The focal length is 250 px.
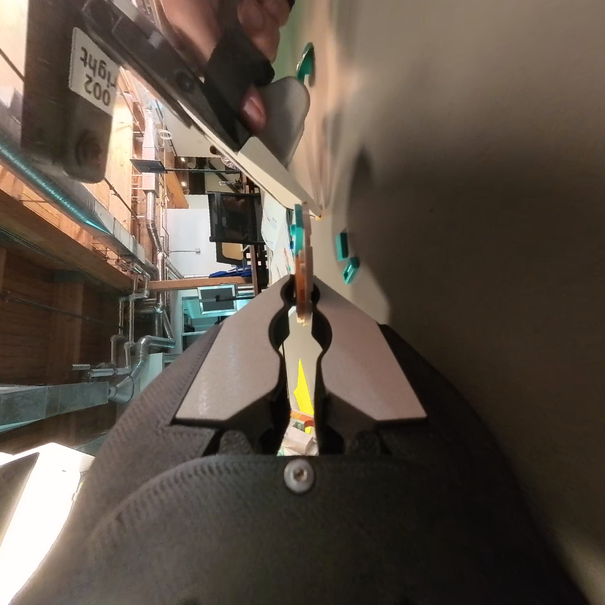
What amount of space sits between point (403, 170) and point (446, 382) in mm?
75

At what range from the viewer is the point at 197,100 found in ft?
0.425

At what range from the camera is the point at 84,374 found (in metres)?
3.534

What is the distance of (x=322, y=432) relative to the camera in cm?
20.2

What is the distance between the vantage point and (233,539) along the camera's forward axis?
1.66 inches

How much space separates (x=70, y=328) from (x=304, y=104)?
186.42 inches

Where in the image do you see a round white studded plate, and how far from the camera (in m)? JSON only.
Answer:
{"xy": [304, 262], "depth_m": 0.105}

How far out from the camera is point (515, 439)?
60 millimetres

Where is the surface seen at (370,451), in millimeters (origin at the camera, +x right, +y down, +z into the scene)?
(15, 34, 57)

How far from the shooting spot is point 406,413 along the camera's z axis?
0.216 ft

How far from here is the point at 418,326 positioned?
92 millimetres

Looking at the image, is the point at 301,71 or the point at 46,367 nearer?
the point at 301,71

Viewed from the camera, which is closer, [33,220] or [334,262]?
[334,262]

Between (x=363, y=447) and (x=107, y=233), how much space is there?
4607 millimetres

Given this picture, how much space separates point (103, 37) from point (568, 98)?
19.6 cm

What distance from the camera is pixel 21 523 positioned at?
1.366 feet

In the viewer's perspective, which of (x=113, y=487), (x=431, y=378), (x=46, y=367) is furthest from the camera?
(x=46, y=367)

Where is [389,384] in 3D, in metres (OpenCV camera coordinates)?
(0.025, 0.024, 0.073)
